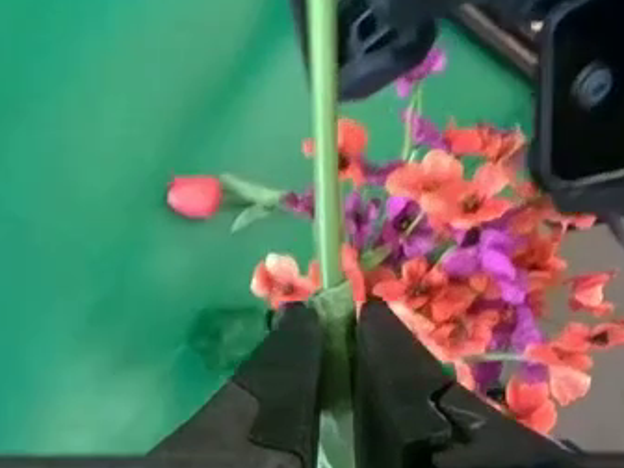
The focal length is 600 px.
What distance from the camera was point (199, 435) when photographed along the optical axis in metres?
0.06

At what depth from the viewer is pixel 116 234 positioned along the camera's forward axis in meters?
0.49

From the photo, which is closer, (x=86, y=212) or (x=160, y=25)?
(x=86, y=212)

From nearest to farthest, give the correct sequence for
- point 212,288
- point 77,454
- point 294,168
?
point 77,454 < point 212,288 < point 294,168

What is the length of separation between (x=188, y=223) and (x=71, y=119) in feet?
0.44

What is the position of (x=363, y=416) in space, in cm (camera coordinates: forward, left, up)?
(8.1, -0.7, -2.4)

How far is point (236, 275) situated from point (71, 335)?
0.15 meters

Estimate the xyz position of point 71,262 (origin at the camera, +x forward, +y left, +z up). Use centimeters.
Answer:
(47.2, 19.5, -2.3)

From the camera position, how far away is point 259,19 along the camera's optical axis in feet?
2.04

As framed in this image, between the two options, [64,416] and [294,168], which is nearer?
[64,416]

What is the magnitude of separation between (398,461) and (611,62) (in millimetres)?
100

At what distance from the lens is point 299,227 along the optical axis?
1.918ft

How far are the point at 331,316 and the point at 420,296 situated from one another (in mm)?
172

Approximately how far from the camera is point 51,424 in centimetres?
43.9

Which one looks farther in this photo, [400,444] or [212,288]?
[212,288]

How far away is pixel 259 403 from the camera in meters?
0.07

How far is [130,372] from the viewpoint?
476mm

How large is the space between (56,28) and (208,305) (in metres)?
0.28

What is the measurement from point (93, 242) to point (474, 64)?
0.52 metres

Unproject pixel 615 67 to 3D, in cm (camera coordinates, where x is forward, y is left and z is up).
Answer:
(12.5, -6.1, 3.4)

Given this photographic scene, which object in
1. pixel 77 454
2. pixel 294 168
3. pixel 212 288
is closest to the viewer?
pixel 77 454

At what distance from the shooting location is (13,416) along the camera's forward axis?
0.43 meters

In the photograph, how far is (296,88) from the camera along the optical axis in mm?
623
